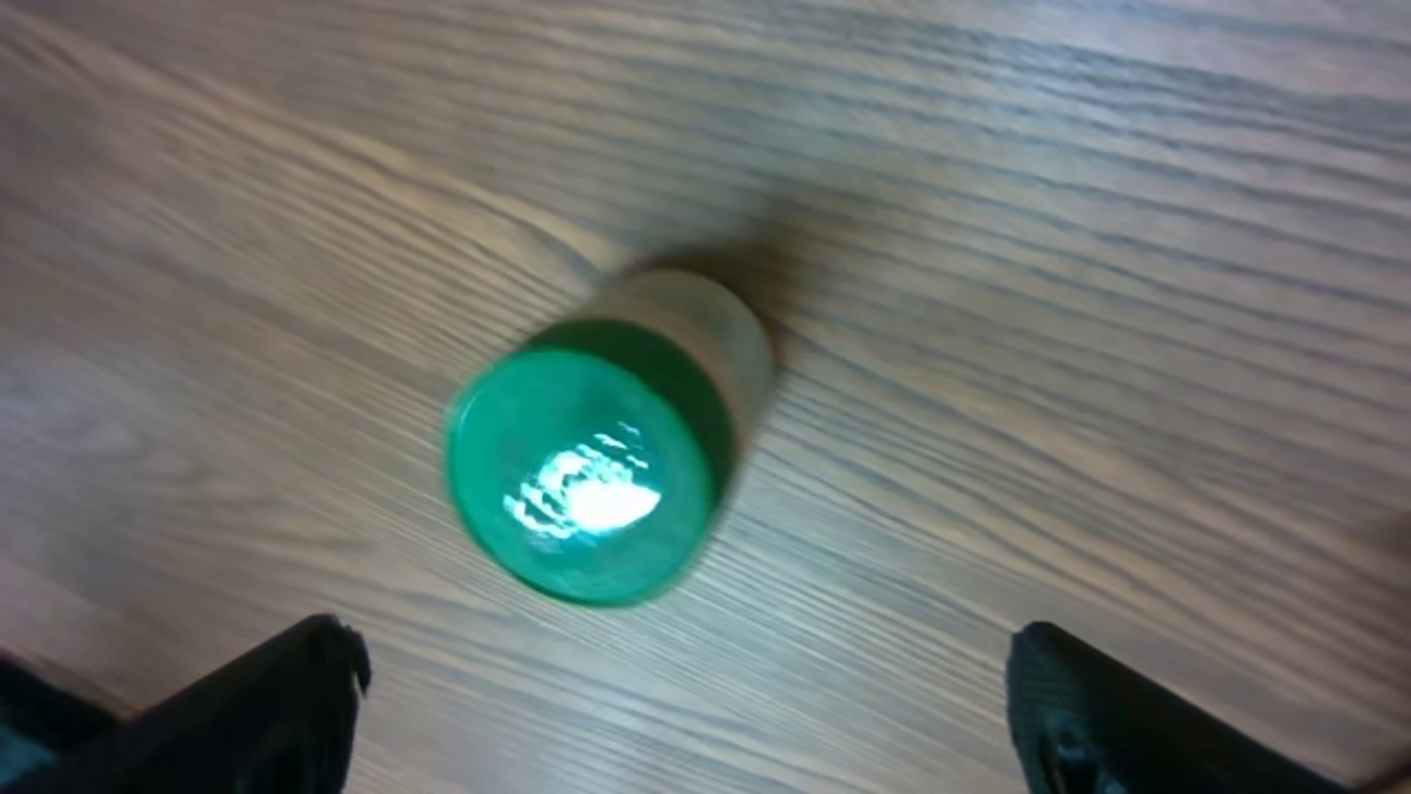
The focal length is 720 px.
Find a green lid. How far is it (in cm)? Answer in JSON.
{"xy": [589, 448], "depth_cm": 14.9}
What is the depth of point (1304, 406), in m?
0.19
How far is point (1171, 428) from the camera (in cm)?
20.2
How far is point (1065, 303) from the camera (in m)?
0.20
